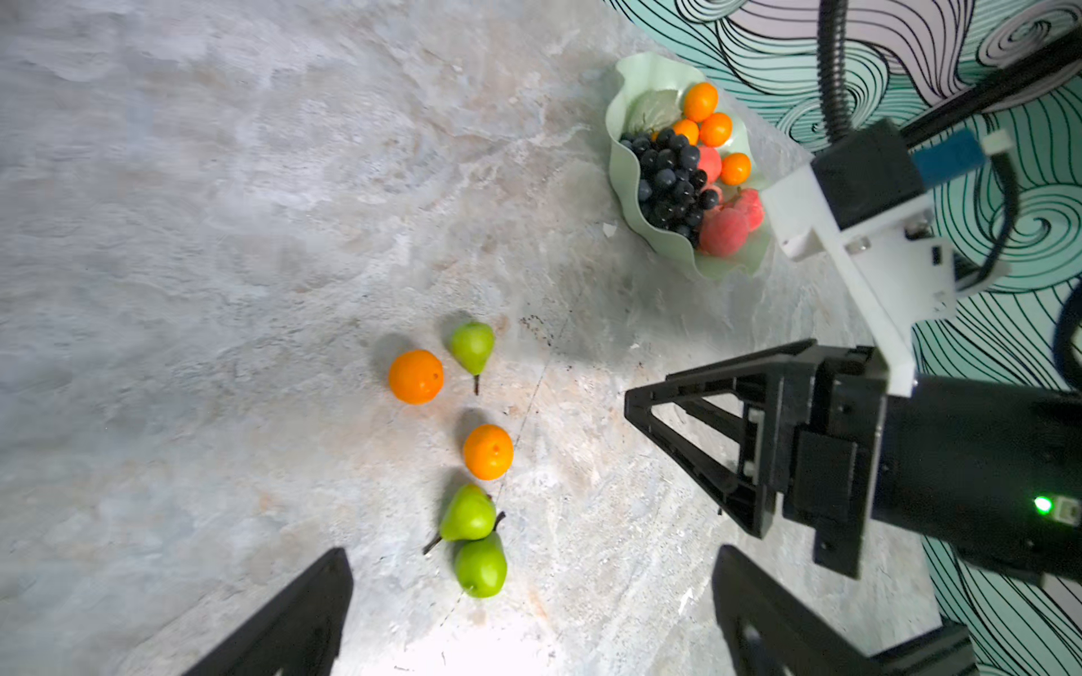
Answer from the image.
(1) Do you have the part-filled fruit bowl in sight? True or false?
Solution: true
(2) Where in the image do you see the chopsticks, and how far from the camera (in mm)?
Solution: I can't spot any chopsticks.
